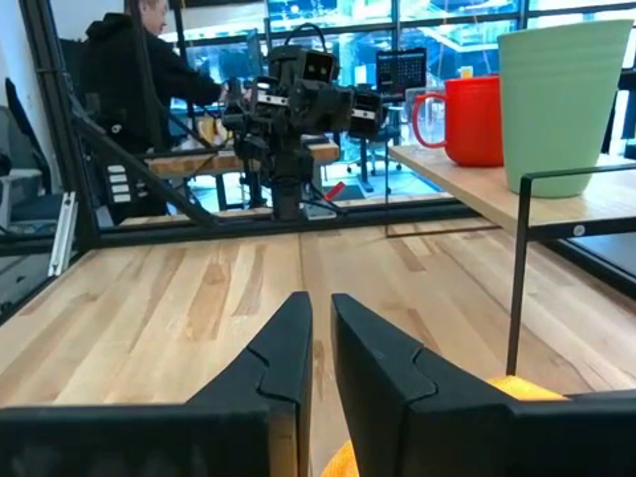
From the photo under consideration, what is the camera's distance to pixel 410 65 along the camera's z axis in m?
4.25

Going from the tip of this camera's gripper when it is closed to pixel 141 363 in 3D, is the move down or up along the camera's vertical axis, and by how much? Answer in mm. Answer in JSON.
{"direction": "down", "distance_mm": 106}

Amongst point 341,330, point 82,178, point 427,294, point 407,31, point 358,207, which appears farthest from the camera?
point 407,31

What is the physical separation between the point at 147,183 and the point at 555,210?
0.62 meters

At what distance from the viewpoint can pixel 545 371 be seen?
38.1 cm

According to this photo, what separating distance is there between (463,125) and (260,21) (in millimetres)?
4793

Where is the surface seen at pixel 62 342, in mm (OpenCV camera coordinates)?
(-285, 116, 460)

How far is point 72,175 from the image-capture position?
702 millimetres

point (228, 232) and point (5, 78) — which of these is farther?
point (5, 78)

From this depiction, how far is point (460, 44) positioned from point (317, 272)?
4523mm

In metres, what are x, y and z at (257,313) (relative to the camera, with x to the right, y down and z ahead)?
(-0.072, 0.088, 0.507)

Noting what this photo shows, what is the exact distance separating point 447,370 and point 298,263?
1.878 feet

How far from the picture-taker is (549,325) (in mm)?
449

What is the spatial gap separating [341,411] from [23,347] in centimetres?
36.0

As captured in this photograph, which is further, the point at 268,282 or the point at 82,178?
the point at 82,178

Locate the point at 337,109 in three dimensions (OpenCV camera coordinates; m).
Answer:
(0.023, -0.158, 0.531)

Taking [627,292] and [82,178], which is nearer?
[627,292]

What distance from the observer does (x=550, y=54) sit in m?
0.31

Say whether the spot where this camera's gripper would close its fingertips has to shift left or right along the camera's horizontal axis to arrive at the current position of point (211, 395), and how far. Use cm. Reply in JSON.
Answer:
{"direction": "left", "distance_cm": 1.8}

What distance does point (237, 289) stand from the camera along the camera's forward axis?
1.863 ft

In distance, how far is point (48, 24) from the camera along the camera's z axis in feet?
2.08

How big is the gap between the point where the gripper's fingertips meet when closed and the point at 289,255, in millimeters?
569

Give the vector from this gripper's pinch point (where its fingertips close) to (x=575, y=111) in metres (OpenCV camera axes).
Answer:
(0.181, -0.109, 0.209)

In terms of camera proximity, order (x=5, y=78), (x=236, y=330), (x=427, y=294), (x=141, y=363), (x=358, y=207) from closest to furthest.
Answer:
(x=141, y=363)
(x=236, y=330)
(x=427, y=294)
(x=358, y=207)
(x=5, y=78)

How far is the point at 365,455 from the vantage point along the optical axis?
0.272 feet

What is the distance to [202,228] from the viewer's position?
0.76m

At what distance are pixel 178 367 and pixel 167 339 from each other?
5.7 centimetres
